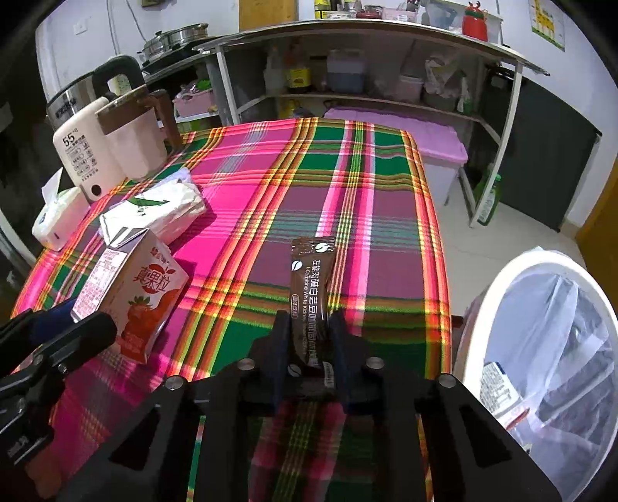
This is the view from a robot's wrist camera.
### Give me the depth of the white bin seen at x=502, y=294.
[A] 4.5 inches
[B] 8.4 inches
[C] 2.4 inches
A

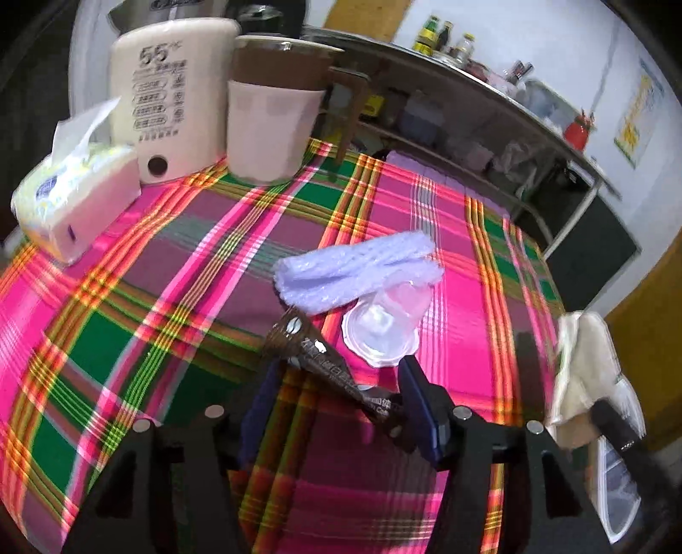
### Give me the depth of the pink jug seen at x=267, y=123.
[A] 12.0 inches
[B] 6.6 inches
B

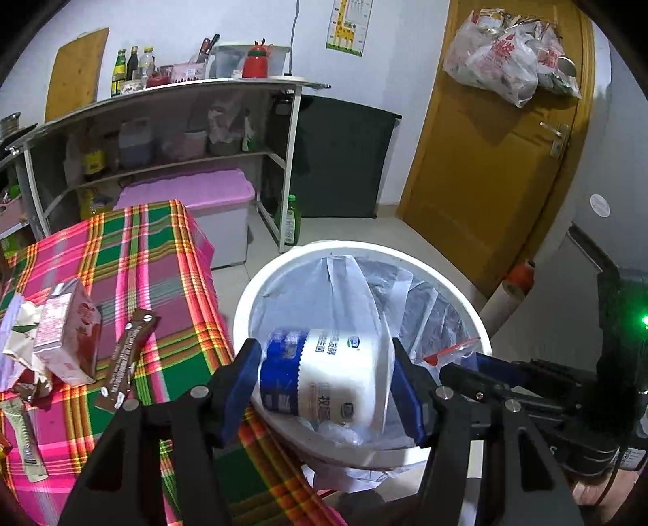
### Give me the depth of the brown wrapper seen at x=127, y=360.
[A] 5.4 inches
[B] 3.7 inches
A

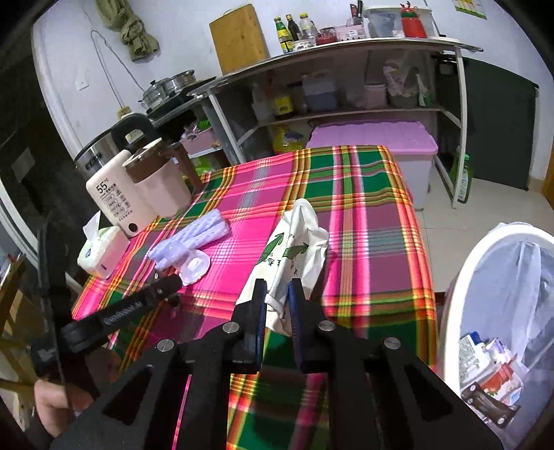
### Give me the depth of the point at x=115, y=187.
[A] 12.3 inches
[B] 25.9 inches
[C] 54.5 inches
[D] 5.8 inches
A

